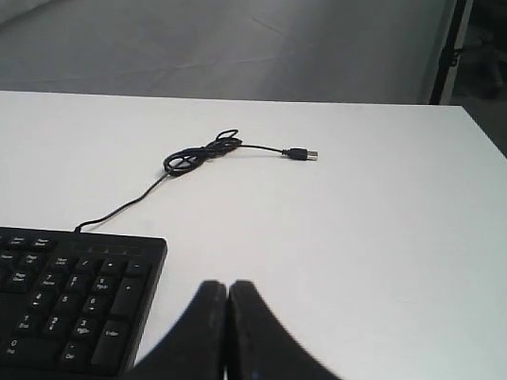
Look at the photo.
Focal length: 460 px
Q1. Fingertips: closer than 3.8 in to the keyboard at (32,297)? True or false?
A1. false

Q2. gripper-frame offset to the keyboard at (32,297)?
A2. 5.0 in to the left; 3.6 in down; 6.9 in forward

